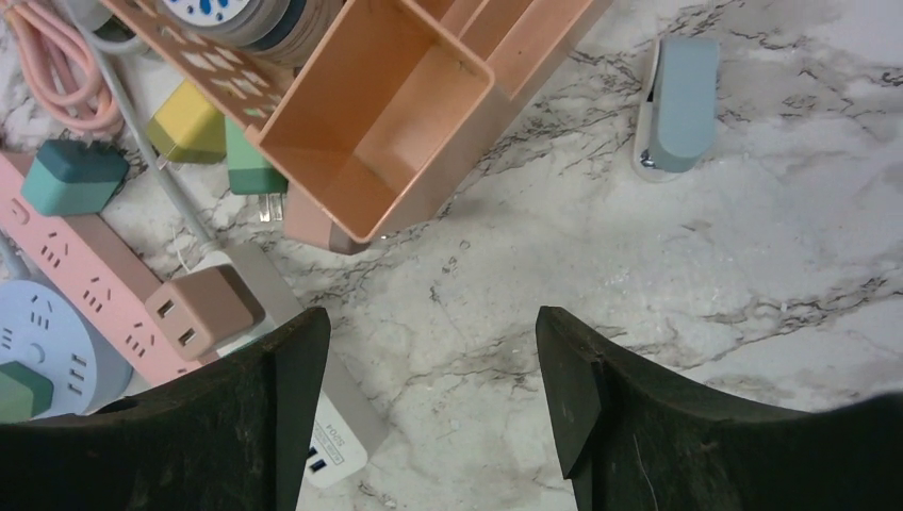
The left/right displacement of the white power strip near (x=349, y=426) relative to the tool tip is 5.6 cm to the left.
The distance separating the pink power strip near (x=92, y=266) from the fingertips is 27.6 cm.
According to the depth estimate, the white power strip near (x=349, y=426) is 27.4 cm from the camera.
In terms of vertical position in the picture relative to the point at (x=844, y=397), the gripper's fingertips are further up.
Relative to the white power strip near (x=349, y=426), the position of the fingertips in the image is higher.
